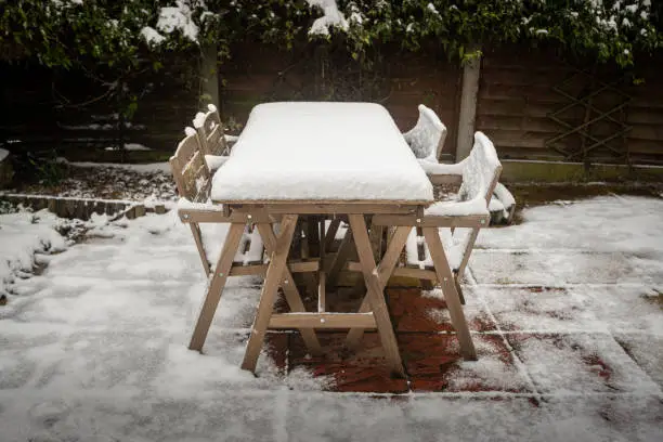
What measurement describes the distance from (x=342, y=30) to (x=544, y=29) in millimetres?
2361

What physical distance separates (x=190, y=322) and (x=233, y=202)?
4.46ft

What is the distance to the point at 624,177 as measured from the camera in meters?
7.59

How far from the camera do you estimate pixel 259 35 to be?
22.9 feet

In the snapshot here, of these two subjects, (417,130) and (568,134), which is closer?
(417,130)

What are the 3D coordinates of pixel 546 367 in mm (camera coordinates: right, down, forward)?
(1279, 873, 3428)

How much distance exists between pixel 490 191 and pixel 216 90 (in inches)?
196

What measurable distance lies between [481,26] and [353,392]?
504 centimetres

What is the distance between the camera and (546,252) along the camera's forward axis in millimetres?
5109

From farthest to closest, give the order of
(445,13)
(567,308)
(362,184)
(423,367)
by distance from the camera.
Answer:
(445,13), (567,308), (423,367), (362,184)

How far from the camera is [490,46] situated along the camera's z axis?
7227mm

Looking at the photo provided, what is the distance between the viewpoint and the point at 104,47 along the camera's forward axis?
21.5ft

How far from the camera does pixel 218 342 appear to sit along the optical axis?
142 inches

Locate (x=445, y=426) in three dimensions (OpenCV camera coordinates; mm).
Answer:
(577, 1037, 2910)

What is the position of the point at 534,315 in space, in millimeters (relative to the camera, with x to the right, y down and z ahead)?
(1421, 663, 4031)

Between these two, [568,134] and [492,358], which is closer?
[492,358]

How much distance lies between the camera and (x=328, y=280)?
4207mm

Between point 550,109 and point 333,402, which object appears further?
point 550,109

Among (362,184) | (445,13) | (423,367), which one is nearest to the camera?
(362,184)

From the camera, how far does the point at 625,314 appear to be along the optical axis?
159 inches

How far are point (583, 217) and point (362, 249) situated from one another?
12.7ft

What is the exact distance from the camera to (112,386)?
317cm

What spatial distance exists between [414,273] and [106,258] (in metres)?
2.68
